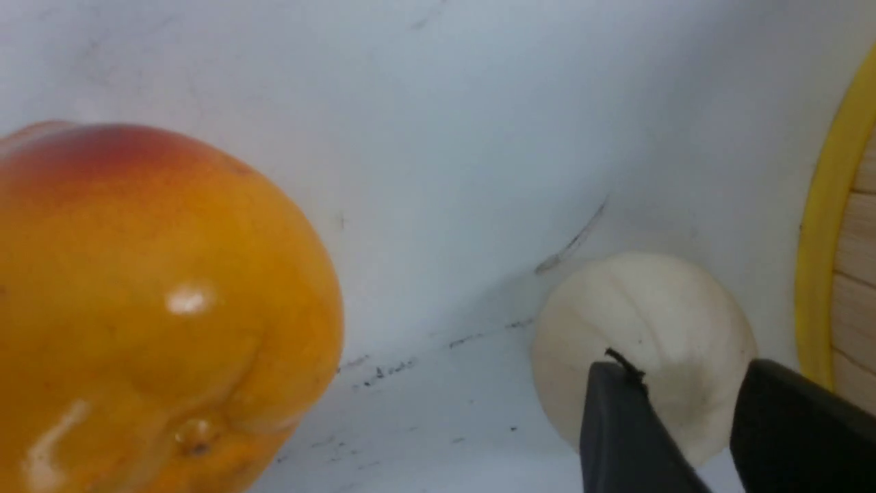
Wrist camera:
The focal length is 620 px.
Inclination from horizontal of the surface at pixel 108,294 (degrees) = 33
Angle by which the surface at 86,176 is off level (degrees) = 49
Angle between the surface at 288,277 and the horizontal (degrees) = 64
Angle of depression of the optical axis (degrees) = 79
